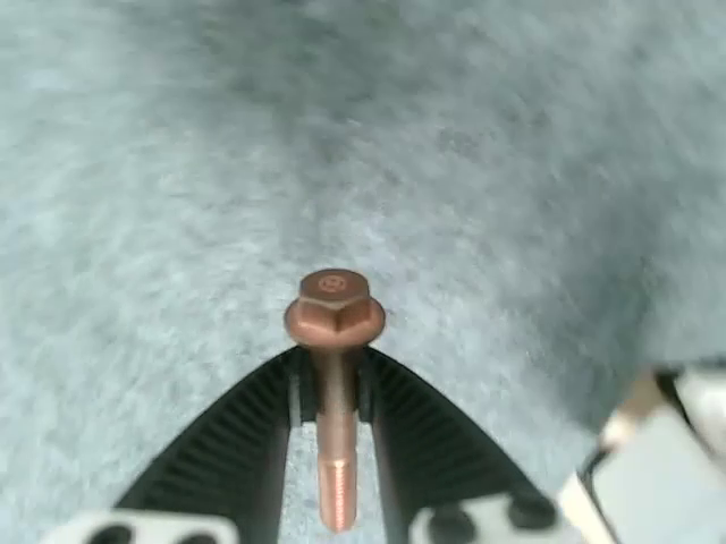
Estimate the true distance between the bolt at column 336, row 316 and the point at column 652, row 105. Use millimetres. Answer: 141
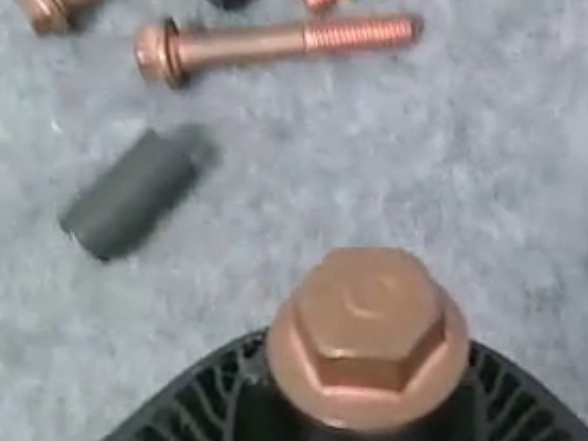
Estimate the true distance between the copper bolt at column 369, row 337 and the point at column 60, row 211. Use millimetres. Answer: 181
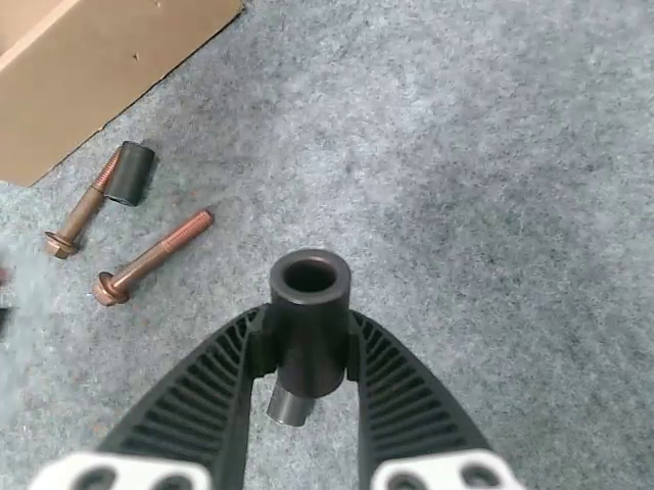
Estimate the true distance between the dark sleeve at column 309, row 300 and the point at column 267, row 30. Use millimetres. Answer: 219
